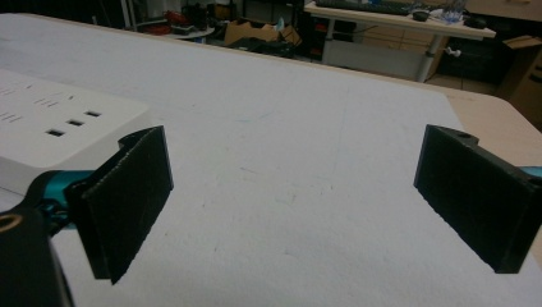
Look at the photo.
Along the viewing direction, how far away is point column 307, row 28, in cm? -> 269.8 centimeters
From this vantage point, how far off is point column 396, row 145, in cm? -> 25.0 centimeters
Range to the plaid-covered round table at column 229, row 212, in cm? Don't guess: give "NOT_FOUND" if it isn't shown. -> NOT_FOUND
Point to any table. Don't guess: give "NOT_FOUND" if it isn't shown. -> column 307, row 128
